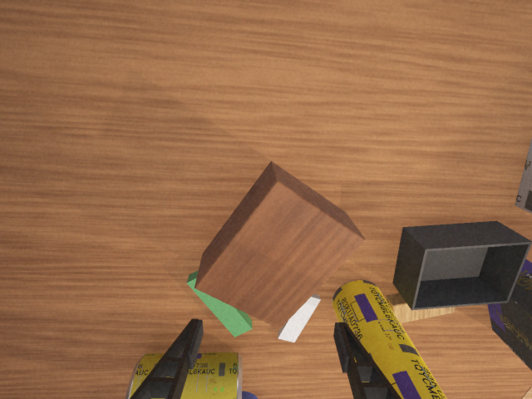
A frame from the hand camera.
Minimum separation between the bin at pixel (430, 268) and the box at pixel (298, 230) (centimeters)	6.2
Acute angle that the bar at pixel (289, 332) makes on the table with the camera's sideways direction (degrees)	68
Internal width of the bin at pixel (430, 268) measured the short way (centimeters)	6.5
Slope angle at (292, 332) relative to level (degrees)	0
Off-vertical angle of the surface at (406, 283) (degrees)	0
